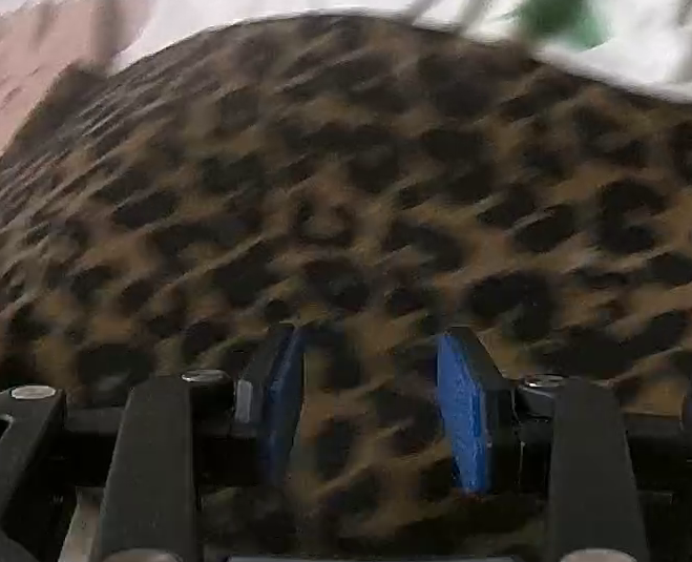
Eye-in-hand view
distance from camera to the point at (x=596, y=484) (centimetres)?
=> roughly 7.3 cm
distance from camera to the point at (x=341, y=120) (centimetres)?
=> roughly 26.1 cm
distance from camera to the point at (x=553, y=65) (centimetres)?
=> roughly 25.6 cm
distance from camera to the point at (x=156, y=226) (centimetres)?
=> roughly 26.0 cm
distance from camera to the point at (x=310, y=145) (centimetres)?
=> roughly 26.1 cm
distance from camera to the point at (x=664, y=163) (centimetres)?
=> roughly 22.5 cm
